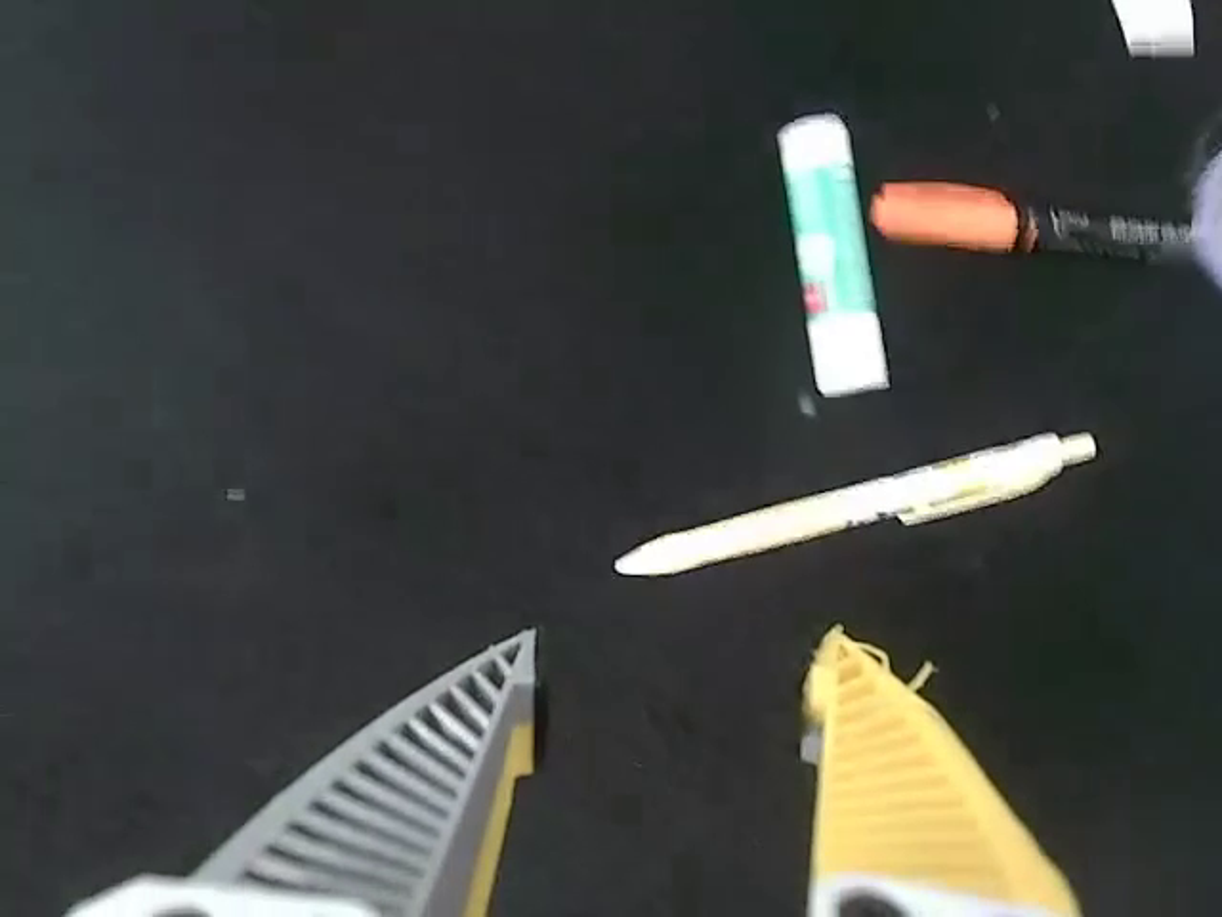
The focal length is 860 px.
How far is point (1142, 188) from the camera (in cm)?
25.9
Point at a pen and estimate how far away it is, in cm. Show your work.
Pixel: (860, 507)
Endpoints: (620, 574), (1097, 448)
Size in pixels = sqrt((1097 - 620)^2 + (574 - 448)^2) = 493 px
Physical size: about 14.9 cm
Distance from the camera = focal length * physical size / size in pixels = 860 * 14.9 / 493 = 26.0 cm
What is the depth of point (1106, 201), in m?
0.26
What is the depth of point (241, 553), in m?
0.29
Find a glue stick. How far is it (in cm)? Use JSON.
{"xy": [833, 255], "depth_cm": 26.5}
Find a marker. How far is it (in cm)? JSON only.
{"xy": [1012, 224], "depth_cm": 26.1}
